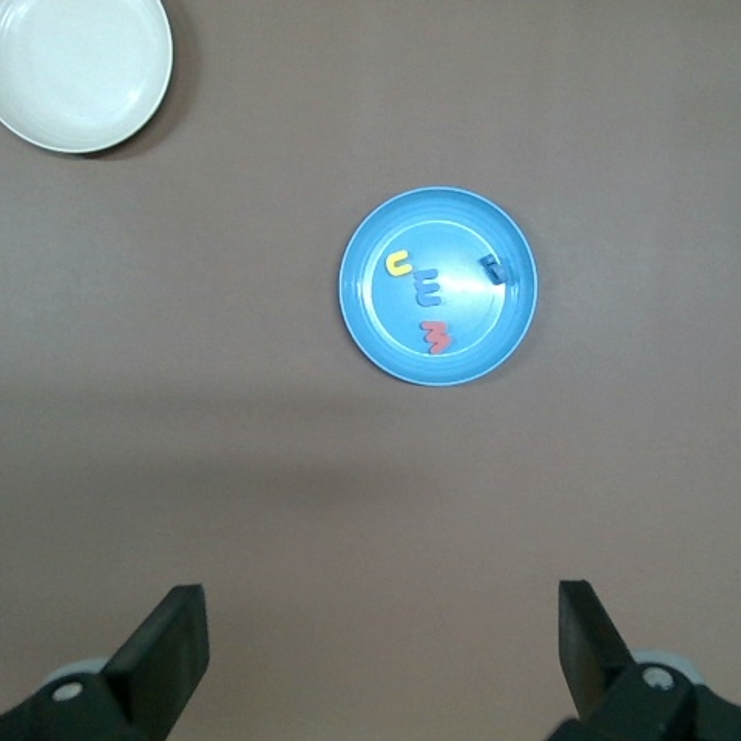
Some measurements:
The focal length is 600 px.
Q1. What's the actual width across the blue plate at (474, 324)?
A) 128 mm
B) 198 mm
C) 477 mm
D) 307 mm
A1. B

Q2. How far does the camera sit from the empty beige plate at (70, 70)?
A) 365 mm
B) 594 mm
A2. B

